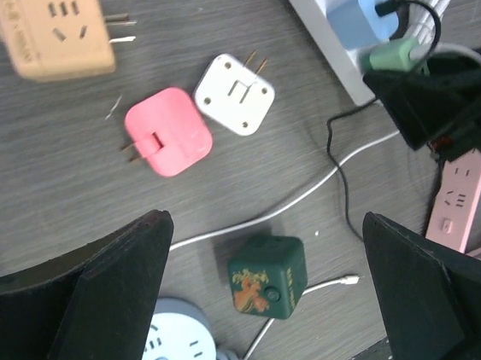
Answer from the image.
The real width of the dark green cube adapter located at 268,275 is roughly 0.075 metres.
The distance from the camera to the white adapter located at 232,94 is 0.297 metres.
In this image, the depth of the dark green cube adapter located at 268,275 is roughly 0.284 metres.
